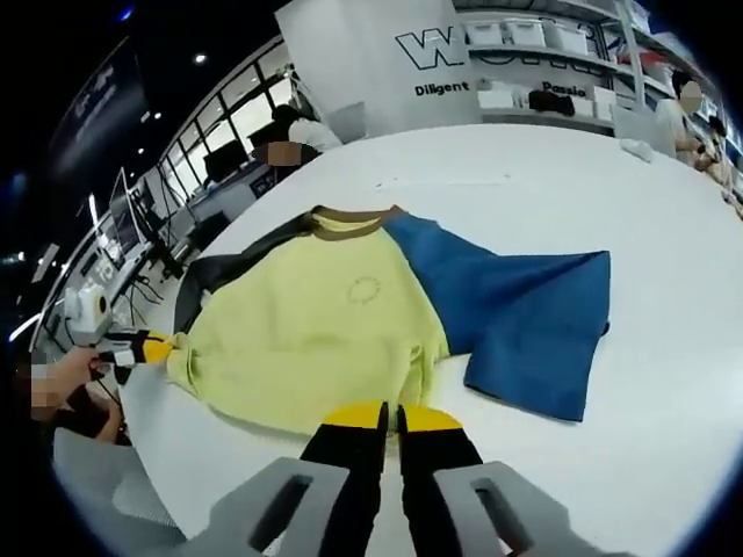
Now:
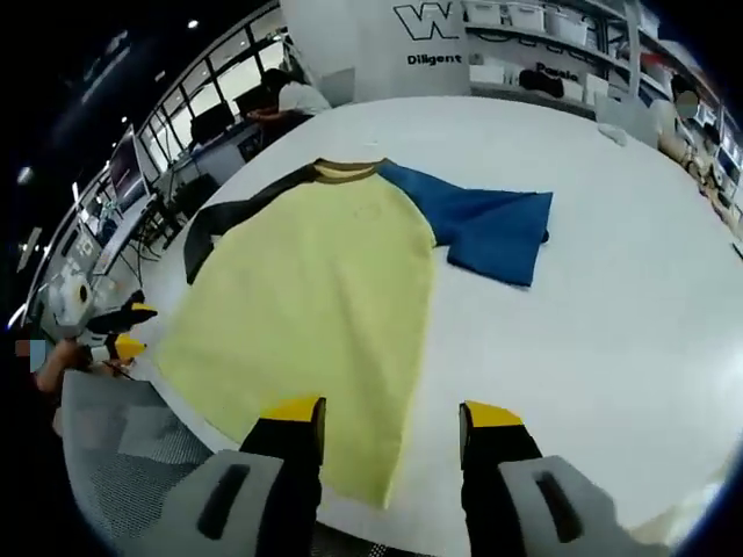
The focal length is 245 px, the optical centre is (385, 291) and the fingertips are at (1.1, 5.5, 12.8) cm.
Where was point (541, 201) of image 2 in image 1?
[597, 268]
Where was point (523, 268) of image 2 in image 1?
[573, 390]
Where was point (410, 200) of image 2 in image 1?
[417, 272]
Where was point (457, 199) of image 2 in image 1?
[486, 272]
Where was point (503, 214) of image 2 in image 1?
[549, 295]
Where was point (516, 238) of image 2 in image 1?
[565, 337]
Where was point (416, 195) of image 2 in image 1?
[425, 264]
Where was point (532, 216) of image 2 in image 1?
[588, 296]
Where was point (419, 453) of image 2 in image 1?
out of view
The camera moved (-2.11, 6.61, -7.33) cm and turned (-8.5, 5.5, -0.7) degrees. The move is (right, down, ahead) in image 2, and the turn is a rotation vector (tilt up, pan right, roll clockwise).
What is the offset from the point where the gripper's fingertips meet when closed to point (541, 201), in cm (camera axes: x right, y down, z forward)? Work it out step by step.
Match in image 1: (597, 268)
Lens distortion: too large to triangulate
Depth: about 23.0 cm
Right of the camera: about 18.2 cm
Down from the camera: about -10.5 cm
From the fingertips = (right, down, depth) - fingertips = (18.2, -10.5, 23.0) - (1.1, 5.5, 12.8) = (17.1, -16.0, 10.2) cm
Between the fingers? no
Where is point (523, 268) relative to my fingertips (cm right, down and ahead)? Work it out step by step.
Match in image 1: (573, 390)
Lens distortion: too large to triangulate
Depth: about 20.9 cm
Right of the camera: about 13.3 cm
Down from the camera: about -2.2 cm
From the fingertips = (right, down, depth) - fingertips = (13.3, -2.2, 20.9) - (1.1, 5.5, 12.8) = (12.2, -7.7, 8.1) cm
Between the fingers? no
